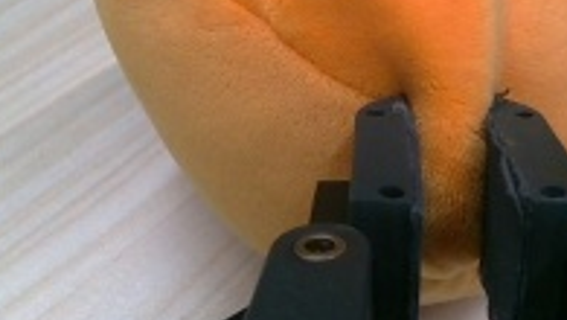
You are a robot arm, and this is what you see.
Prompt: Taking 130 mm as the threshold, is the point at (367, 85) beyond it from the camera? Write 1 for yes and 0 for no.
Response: 0

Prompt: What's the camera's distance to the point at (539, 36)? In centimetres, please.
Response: 9 cm.

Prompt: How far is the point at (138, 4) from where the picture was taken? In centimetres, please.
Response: 10 cm.

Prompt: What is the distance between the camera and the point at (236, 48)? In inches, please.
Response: 4 in.

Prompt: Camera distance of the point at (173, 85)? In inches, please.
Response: 4 in.

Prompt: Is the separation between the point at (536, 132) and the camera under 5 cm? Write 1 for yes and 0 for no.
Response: 0

